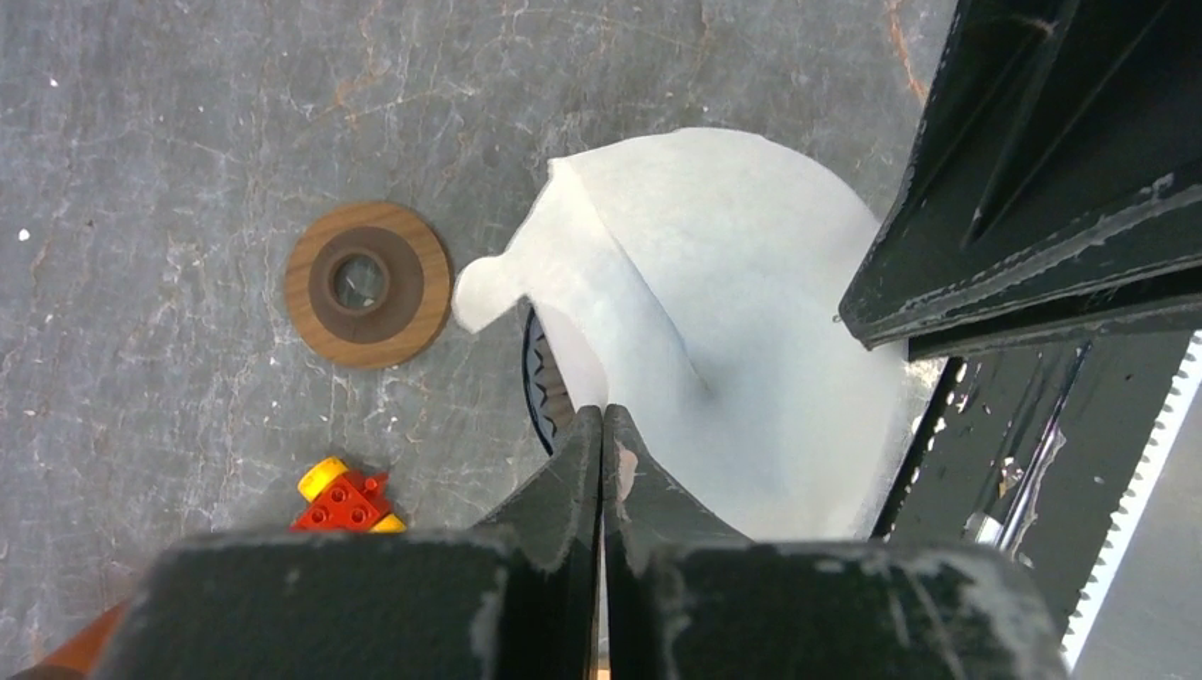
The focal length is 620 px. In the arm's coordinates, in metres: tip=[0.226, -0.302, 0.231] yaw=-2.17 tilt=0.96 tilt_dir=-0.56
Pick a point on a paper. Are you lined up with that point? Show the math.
Paper: at (682, 255)
Where the gripper would land if lowered vertically: (626, 402)
Error right in the picture ≈ 0.021 m
Error up in the picture ≈ 0.044 m
Picture right, in the arm's axes = (cos(yaw), sin(yaw)) = (cos(-2.17), sin(-2.17)) = (-0.564, -0.826)
Picture up, in the arm's axes = (-sin(yaw), cos(yaw)) = (0.826, -0.564)
Move = error right × picture right + error up × picture up = 0.021 × (-0.564, -0.826) + 0.044 × (0.826, -0.564) = (0.024, -0.042) m
New position = tip + move = (0.226, -0.302) + (0.024, -0.042) = (0.250, -0.344) m
Length of the move = √(0.024² + (-0.042)²) = 0.048 m
Lined up (within 0.02 m)? 0.048 ≥ 0.02, so no
